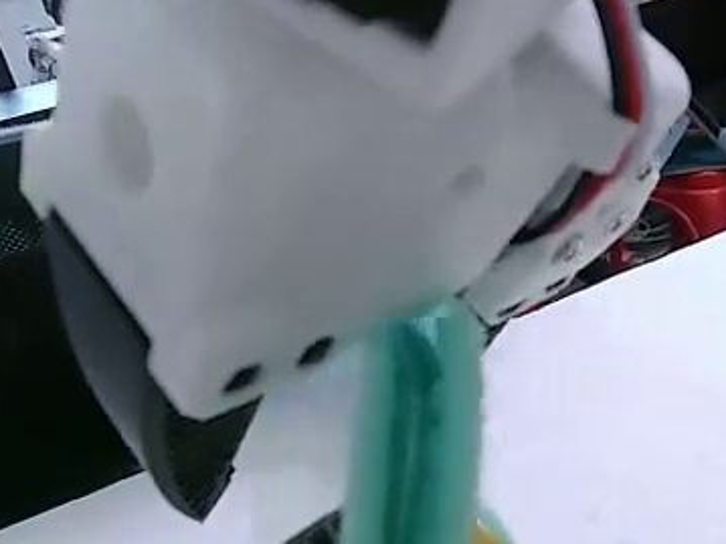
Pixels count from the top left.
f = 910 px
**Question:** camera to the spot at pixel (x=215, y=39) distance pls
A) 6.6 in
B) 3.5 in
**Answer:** B

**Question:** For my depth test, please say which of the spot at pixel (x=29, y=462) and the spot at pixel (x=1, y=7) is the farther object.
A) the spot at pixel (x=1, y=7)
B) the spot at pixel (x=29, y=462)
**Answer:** A

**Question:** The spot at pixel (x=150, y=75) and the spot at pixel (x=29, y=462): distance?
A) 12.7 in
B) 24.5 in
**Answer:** B

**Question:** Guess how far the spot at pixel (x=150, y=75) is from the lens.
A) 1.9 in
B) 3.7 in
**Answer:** B

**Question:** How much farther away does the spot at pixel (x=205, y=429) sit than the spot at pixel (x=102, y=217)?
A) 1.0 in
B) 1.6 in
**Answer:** A

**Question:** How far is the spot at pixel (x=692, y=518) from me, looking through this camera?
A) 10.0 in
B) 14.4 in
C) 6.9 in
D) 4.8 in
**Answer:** B

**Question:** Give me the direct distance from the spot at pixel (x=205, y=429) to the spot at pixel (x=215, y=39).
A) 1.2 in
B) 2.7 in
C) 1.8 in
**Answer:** B

